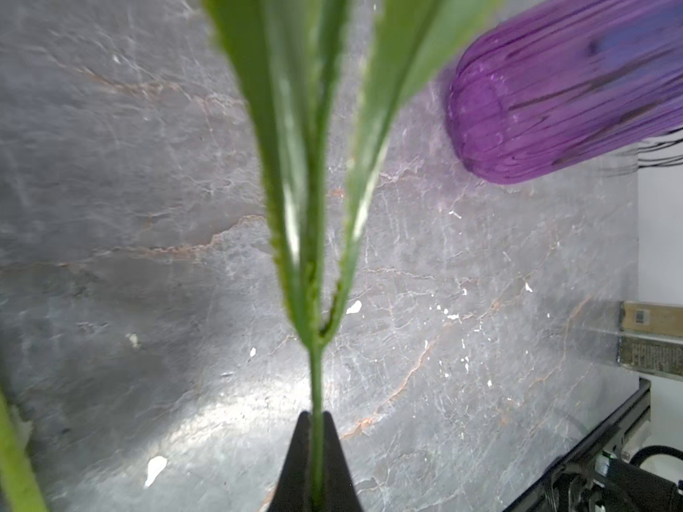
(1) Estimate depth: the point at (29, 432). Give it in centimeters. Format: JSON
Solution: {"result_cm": 8.7}
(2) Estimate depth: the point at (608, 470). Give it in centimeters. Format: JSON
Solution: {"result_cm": 37.7}
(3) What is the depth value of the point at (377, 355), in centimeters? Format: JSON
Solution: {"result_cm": 18.3}
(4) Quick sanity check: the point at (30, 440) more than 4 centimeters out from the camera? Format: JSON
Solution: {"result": true}
